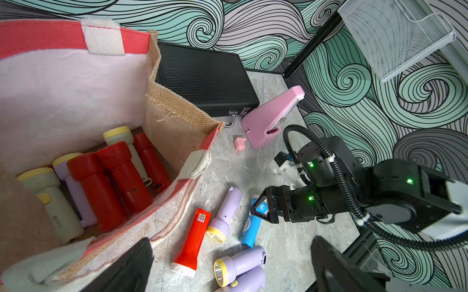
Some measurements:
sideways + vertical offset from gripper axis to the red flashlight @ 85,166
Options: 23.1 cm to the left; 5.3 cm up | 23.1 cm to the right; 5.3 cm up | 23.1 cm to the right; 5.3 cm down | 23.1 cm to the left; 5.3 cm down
23.1 cm to the left; 5.3 cm down
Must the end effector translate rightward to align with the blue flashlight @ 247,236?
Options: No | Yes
Yes
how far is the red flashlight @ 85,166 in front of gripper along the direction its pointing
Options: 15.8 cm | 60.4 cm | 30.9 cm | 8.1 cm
15.8 cm
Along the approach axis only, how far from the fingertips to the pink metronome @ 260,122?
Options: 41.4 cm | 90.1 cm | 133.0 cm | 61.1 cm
41.4 cm
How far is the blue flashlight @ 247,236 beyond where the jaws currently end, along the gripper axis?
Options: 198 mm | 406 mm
198 mm
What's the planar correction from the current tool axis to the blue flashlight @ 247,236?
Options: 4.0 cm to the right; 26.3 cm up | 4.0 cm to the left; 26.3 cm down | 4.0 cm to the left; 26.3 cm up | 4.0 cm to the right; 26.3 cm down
4.0 cm to the right; 26.3 cm down
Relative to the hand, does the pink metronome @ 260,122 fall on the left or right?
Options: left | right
right
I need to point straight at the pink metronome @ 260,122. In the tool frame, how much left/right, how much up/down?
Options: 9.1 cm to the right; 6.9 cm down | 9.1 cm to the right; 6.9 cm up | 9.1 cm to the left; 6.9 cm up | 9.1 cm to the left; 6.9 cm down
9.1 cm to the right; 6.9 cm down
